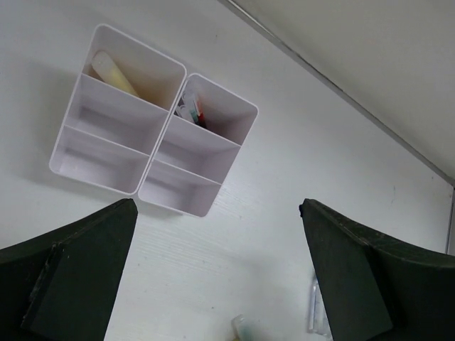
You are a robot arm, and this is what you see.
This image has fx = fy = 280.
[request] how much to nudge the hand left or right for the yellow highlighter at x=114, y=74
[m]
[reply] Should be 0.124 metres to the left.
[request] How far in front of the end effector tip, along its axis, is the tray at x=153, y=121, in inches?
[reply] Looks like 7.4 inches.
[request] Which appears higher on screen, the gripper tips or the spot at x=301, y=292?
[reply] In the picture, the gripper tips appear higher than the spot at x=301, y=292.
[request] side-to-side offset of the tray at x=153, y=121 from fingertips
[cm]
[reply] 8.9 centimetres to the left to line up with the tray at x=153, y=121.
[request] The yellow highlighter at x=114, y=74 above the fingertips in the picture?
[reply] Yes.
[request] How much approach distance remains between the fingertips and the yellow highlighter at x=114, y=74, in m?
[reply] 0.203 metres from the fingertips.
